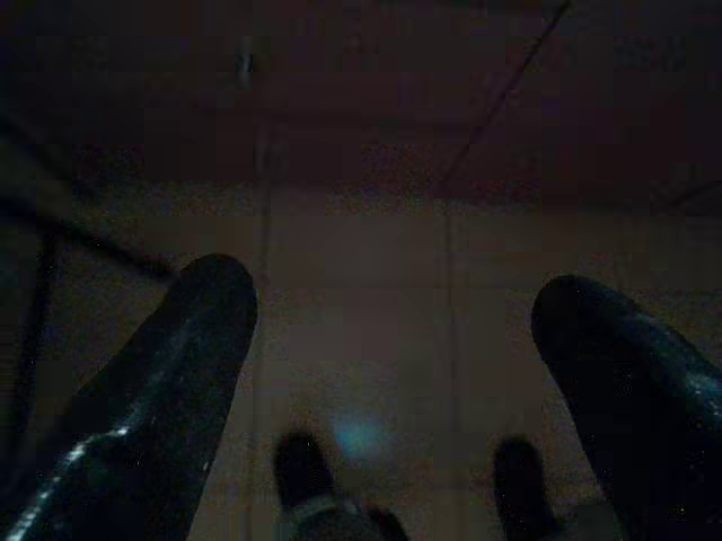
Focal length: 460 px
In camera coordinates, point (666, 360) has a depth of 64 millimetres.
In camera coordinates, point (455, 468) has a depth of 673 millimetres.
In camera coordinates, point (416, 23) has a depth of 374 millimetres.
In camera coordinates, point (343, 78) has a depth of 446 millimetres.
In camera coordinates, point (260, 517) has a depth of 639 millimetres.
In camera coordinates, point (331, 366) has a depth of 690 millimetres.
